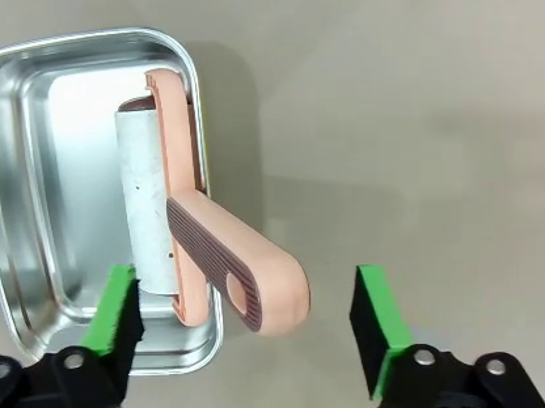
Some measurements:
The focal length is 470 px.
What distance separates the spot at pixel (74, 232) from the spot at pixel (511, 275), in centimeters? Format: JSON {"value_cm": 30.1}
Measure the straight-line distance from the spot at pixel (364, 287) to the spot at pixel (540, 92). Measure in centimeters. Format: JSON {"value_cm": 23.1}
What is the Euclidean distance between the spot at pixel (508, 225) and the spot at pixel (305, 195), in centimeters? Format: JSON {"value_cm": 14.5}
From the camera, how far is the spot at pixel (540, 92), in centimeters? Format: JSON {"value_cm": 27.4}
